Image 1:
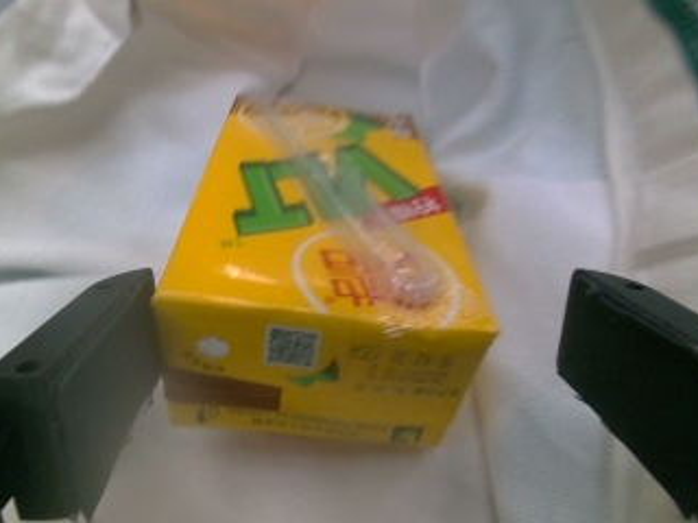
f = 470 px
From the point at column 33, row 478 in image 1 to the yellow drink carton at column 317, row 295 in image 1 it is 5 cm.
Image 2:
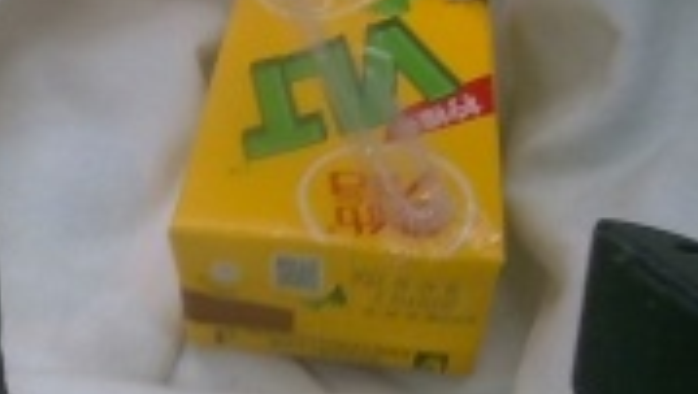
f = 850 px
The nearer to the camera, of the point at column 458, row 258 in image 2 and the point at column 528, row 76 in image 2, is the point at column 458, row 258 in image 2.
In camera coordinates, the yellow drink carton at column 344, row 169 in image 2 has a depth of 18 cm.
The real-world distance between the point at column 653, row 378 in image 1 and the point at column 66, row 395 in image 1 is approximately 8 cm.
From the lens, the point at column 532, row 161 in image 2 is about 21 cm away.
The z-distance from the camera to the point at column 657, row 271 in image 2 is 9 cm.
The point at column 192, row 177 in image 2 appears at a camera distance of 17 cm.
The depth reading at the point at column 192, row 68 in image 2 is 23 cm.
